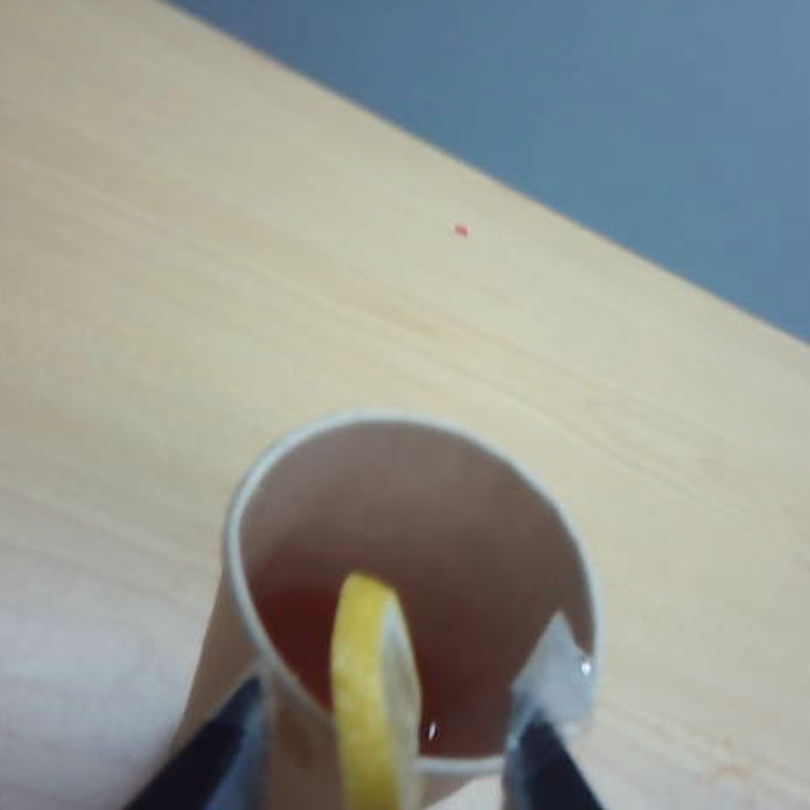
1. Find which of the lemon slice @ (x=374, y=689) and the paper cup @ (x=414, y=569) is closer to the robot's fingertips.
The lemon slice
